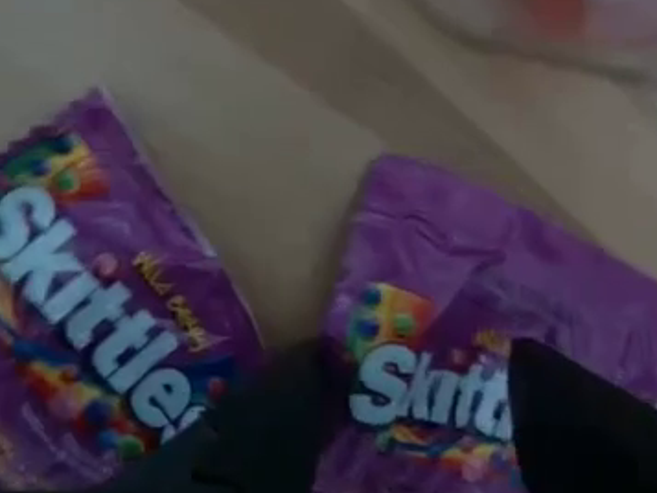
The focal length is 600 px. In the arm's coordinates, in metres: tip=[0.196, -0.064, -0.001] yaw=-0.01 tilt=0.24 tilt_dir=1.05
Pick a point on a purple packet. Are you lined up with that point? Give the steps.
Purple packet: at (21, 337)
Where the gripper would land: (402, 361)
Gap right in the image ≈ -0.066 m
Gap up in the image ≈ 0.006 m
Image right, in the arm's axes = (cos(yaw), sin(yaw)) = (cos(-0.01), sin(-0.01)) = (1.000, -0.010)
Image up, in the arm's axes = (-sin(yaw), cos(yaw)) = (0.010, 1.000)
Move = gap right × image right + gap up × image up = -0.066 × (1.000, -0.010) + 0.006 × (0.010, 1.000) = (-0.066, 0.007) m
Target = tip + move = (0.196, -0.064) + (-0.066, 0.007) = (0.130, -0.057) m
Length of the move = √((-0.066)² + 0.007²) = 0.066 m
Lined up (within 0.02 m)? 0.066 ≥ 0.02, so no
